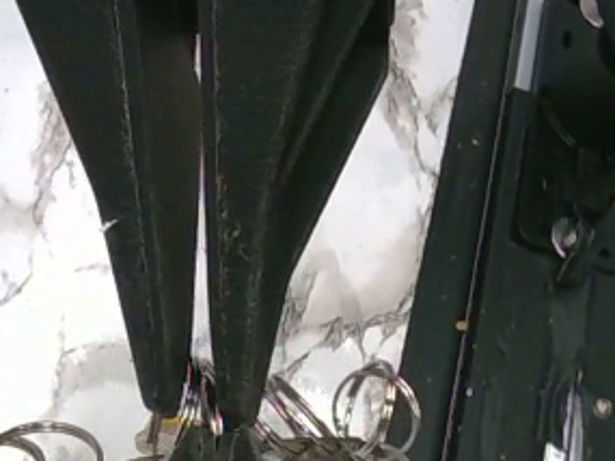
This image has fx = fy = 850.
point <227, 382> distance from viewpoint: 5.3 in.
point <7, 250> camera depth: 15.7 in.
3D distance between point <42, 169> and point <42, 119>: 1.2 in.
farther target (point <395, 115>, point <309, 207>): Point <395, 115>.
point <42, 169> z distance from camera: 16.7 in.
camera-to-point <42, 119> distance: 17.3 in.
